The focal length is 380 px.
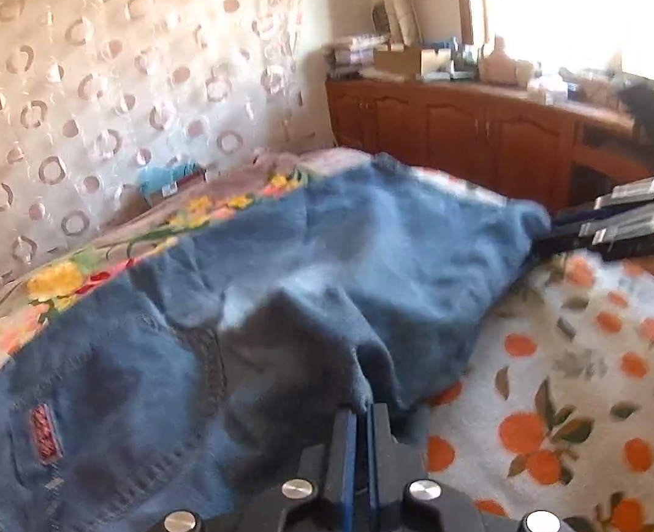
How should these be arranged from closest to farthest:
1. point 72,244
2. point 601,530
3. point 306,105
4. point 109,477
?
point 601,530, point 109,477, point 72,244, point 306,105

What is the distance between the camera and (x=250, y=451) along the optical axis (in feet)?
0.48

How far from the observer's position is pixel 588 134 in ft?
3.40

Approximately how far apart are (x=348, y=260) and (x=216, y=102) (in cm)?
194.6

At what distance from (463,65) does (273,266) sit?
5.961 ft

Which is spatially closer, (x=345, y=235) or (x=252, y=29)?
(x=345, y=235)

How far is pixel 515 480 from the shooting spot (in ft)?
0.46

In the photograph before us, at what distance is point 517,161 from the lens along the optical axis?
1322mm

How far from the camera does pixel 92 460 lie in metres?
0.15

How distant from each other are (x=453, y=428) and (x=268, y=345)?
0.336 feet

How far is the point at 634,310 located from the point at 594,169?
3.805 ft

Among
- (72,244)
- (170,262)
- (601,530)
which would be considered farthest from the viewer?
(72,244)

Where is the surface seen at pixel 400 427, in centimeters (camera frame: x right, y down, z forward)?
(3.7, 8.1, 17.6)

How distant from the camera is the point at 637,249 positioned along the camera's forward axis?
0.17 meters

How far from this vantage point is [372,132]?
1989 mm

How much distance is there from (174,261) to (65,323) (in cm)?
10.3

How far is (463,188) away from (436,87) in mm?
1332

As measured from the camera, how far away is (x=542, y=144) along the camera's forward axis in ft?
3.91

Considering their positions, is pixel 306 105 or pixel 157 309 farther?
pixel 306 105

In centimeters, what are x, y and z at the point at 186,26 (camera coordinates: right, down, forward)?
(-74.6, -127.0, 158.1)

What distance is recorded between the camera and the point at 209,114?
1875 mm

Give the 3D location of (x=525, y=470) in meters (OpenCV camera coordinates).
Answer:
(0.094, 0.094, 0.141)

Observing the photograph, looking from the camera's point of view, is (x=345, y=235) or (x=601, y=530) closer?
(x=601, y=530)
